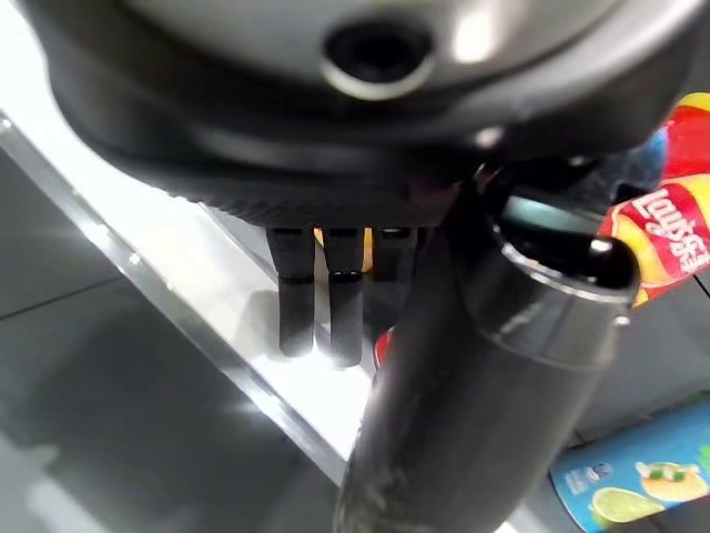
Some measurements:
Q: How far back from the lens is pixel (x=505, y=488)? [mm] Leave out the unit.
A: 61
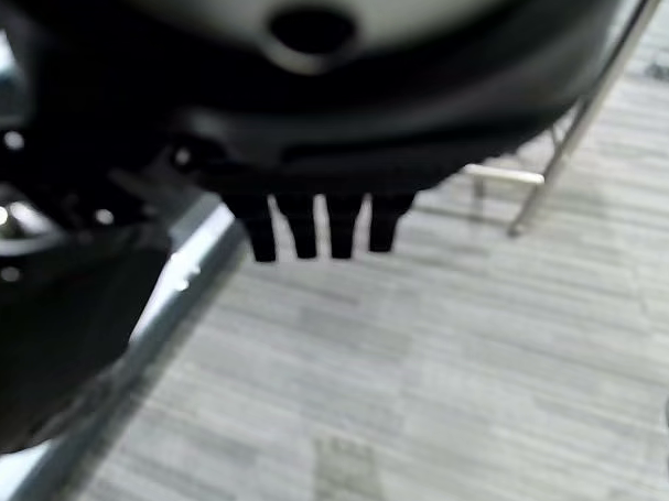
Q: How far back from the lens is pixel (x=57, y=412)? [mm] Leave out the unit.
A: 73
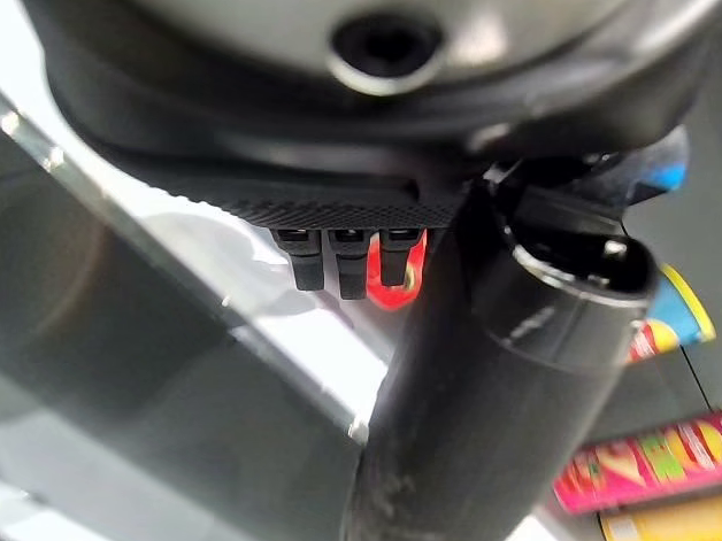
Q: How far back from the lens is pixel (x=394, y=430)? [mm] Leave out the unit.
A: 69
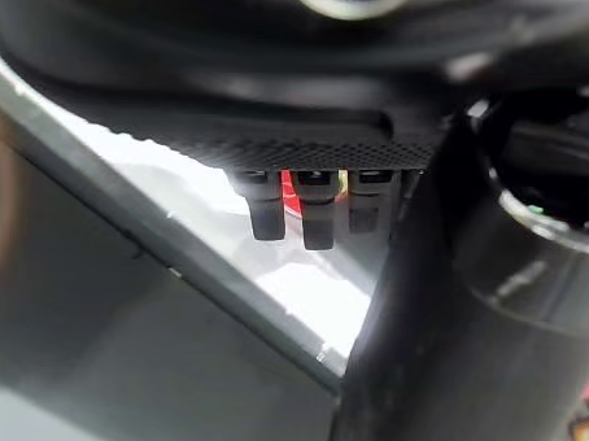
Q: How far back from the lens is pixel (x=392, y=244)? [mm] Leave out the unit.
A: 67
